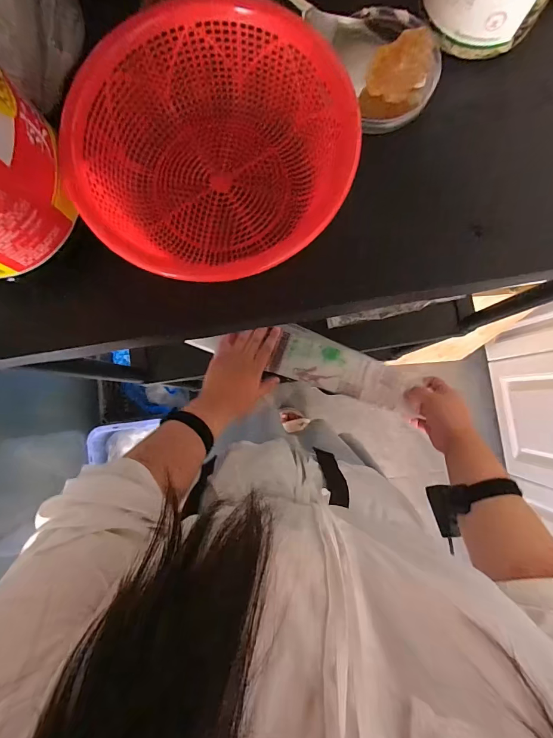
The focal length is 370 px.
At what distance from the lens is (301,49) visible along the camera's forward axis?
0.23m

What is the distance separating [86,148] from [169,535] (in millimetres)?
250

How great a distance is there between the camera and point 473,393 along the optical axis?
1.43 meters

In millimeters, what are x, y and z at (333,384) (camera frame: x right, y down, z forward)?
(92, 25, 606)

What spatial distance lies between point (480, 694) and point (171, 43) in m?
0.41

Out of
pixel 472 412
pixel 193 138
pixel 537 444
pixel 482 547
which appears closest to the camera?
pixel 193 138

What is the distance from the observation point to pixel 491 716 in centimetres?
17.6

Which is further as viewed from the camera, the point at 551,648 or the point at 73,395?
the point at 73,395

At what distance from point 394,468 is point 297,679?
1358 mm

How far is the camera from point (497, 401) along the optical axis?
1358 millimetres

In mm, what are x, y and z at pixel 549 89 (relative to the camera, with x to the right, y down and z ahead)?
(198, -204, 271)

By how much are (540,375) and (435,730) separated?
47.81 inches

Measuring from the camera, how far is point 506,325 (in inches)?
46.85

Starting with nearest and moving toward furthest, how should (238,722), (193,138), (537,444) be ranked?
(238,722) → (193,138) → (537,444)

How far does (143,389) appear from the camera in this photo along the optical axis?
4.474 feet

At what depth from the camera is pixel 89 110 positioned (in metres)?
0.23

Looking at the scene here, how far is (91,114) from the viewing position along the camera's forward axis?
22.7 cm

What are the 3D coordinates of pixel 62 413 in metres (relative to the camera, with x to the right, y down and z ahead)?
(-0.718, 0.149, 1.212)

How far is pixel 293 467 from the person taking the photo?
1.524 feet

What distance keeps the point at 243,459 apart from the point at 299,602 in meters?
0.30

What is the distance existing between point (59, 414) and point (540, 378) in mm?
1527

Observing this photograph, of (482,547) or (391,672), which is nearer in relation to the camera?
(391,672)

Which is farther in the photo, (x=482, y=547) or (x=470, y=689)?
(x=482, y=547)
